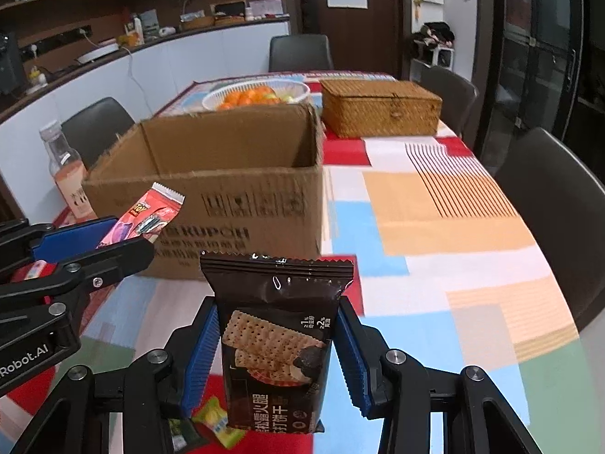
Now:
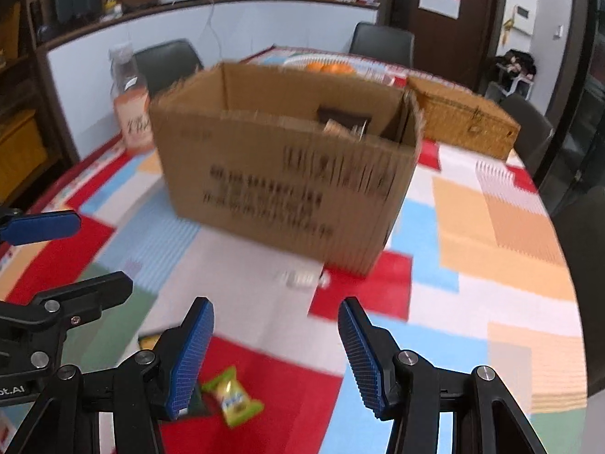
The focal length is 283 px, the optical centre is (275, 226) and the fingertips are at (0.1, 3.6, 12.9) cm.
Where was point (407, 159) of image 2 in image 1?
[310, 175]
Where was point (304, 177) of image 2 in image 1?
[227, 217]
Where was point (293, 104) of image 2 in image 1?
[210, 147]
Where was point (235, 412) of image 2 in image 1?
[227, 435]
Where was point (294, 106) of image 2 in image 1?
[211, 149]
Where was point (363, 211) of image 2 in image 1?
[287, 232]
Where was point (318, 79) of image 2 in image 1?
[230, 116]
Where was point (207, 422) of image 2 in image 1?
[205, 449]
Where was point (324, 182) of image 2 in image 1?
[245, 216]
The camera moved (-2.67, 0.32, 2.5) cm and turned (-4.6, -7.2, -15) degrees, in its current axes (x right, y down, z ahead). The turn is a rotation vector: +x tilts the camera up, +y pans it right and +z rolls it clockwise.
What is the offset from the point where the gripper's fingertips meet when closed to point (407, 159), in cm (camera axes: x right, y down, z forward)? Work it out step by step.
In image 1: (310, 175)
Lens distortion: too large to triangulate
Estimated depth ~ 16.7 cm
Right of the camera ~ 8.7 cm
Down from the camera ~ -4.4 cm
From the fingertips = (right, down, depth) - fingertips = (8.7, -4.4, 16.7) - (0.1, 3.6, 12.9) = (8.6, -8.0, 3.8) cm
Would the fingertips close on that exact spot? no
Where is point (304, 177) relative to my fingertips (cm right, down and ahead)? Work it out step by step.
In image 1: (227, 217)
Lens distortion: small
With the camera's turn undone = (227, 217) rotated by (4.6, 7.2, 15) degrees = (269, 187)
Disparity in x = 269 - 304 = -35 px
Pixels from centre = 269 - 275 = -6 px
Depth = (focal length * move right - pixels from centre * move ahead) / disparity = (283 * (-2.67) - (-6) * 2.5) / (-35) = (-755.61 - (-15)) / (-35) = -740.61 / (-35) = 21.2 cm
Right of the camera = (x - centre x) * depth / focal length = (304 - 275) * 21.2 / 283 = 2.2 cm
Down from the camera = (y - centre y) * depth / focal length = (177 - 226) * 21.2 / 283 = -3.7 cm
From the fingertips = (right, down, depth) - fingertips = (2.2, -3.7, 21.2) - (0.1, 3.6, 12.9) = (2.1, -7.3, 8.3) cm
Would the fingertips close on that exact spot? no
